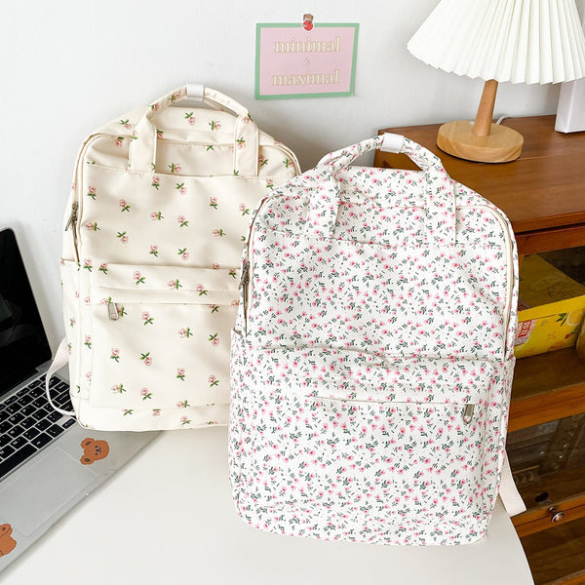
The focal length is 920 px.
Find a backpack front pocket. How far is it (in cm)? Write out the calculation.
Position in the image: (368, 442)
Opposite edges: (235, 434), (496, 453)
Span in pixels = sqrt((496 - 235)^2 + (453 - 434)^2) = 262 px
Real span ≈ 28.6 cm
Distance = focal length * real span / span in pixels = 920 * 28.6 / 262 = 100.4 cm
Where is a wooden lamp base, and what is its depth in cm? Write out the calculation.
Position in the image: (478, 144)
Opposite edges: (437, 136), (521, 147)
Span in pixels = sqrt((521 - 437)^2 + (147 - 136)^2) = 85 px
Real span ≈ 11.2 cm
Distance = focal length * real span / span in pixels = 920 * 11.2 / 85 = 121.2 cm
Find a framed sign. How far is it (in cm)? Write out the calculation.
Position in the image: (305, 60)
Opposite edges: (256, 65), (355, 56)
Span in pixels = sqrt((355 - 256)^2 + (65 - 56)^2) = 99 px
Real span ≈ 12.9 cm
Distance = focal length * real span / span in pixels = 920 * 12.9 / 99 = 119.9 cm
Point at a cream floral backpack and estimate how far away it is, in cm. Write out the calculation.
Position in the image: (162, 258)
Opposite edges: (124, 428), (197, 86)
Span in pixels = sqrt((197 - 124)^2 + (428 - 86)^2) = 350 px
Real span ≈ 41.8 cm
Distance = focal length * real span / span in pixels = 920 * 41.8 / 350 = 109.9 cm
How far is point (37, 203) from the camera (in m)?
1.190
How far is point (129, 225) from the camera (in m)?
1.084
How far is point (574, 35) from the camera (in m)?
1.130
